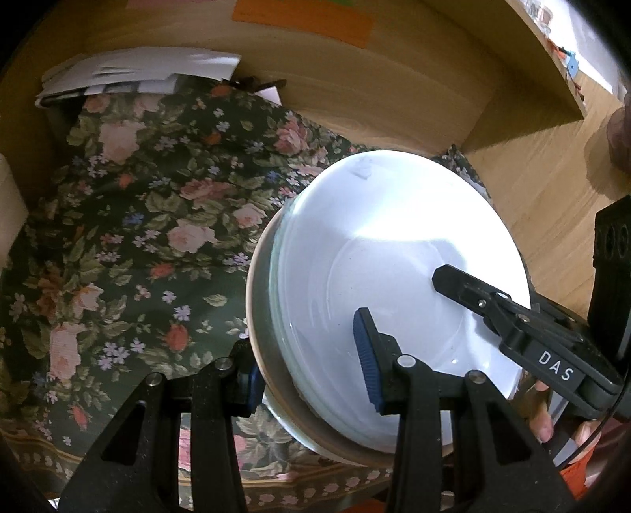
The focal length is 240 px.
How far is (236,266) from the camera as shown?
0.213m

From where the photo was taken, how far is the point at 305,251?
0.124 metres

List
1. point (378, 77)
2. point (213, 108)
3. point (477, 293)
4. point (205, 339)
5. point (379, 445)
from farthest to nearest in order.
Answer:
point (378, 77), point (213, 108), point (205, 339), point (477, 293), point (379, 445)

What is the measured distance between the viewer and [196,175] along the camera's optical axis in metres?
0.268

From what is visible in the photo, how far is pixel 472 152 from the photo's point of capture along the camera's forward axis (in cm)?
43.3

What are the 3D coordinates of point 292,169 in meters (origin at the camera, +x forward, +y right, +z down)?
(0.328, -0.034, -0.120)

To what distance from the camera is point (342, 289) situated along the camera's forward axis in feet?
0.472

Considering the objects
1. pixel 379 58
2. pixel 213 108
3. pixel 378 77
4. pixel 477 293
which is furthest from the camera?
pixel 378 77

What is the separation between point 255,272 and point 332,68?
36.9cm

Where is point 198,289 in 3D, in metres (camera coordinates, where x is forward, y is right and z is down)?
(0.186, -0.099, 0.030)

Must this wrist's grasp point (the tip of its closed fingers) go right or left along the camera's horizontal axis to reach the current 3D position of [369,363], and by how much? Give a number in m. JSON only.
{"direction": "right", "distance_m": 0.021}

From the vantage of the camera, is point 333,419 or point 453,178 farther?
point 453,178

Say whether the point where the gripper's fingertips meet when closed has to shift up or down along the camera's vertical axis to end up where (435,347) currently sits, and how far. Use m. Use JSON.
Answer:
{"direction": "down", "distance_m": 0.028}

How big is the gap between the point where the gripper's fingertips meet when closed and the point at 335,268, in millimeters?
33

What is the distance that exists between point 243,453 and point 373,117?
1.660 ft

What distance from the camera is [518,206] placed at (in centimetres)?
33.8

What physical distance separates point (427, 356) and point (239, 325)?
0.461 feet

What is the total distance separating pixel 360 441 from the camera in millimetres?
76

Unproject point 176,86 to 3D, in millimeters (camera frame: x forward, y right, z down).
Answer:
(166, -137, -165)

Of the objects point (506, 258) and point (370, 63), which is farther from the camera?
point (370, 63)

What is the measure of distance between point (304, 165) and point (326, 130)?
0.081 m

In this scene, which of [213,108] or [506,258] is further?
[213,108]

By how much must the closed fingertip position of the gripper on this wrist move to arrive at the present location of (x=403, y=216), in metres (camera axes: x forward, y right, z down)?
(0.027, 0.060, -0.061)

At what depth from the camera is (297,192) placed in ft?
0.998

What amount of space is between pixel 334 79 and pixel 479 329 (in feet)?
1.303

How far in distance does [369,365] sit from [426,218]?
0.113 metres

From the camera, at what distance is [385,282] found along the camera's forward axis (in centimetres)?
15.5
